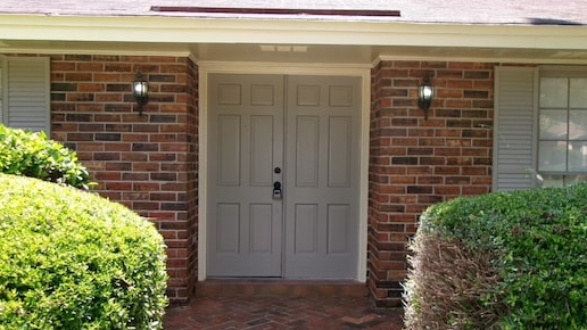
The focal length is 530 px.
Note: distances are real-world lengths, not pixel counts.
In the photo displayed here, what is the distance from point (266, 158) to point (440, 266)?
3171mm

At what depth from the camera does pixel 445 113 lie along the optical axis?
490 cm

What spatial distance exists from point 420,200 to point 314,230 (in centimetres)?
121

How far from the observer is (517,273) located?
2.03m

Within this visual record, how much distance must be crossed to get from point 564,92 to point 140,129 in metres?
3.97

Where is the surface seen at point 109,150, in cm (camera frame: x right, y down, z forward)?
(-168, -13, 491)

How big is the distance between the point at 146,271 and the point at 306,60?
3.37 metres

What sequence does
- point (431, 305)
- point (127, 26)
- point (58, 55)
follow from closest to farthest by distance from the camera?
point (431, 305) → point (127, 26) → point (58, 55)

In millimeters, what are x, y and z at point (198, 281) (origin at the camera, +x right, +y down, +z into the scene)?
(-960, 1180, 5378)

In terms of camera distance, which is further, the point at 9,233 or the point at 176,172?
the point at 176,172

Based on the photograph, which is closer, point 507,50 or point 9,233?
point 9,233

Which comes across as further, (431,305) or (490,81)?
(490,81)

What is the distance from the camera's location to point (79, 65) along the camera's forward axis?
4885 millimetres

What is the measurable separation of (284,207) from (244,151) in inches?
28.2

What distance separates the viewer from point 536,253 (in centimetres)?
205

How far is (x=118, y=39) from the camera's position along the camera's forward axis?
401 cm

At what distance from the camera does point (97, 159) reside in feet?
16.1

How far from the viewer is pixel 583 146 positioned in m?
4.95

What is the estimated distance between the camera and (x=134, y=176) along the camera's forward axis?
194 inches

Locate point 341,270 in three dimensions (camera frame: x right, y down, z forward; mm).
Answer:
(507, 1103, 5533)

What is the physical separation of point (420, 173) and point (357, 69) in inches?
50.4

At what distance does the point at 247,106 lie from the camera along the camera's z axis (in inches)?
215

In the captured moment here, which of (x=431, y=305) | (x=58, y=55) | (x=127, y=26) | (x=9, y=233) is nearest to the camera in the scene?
(x=9, y=233)
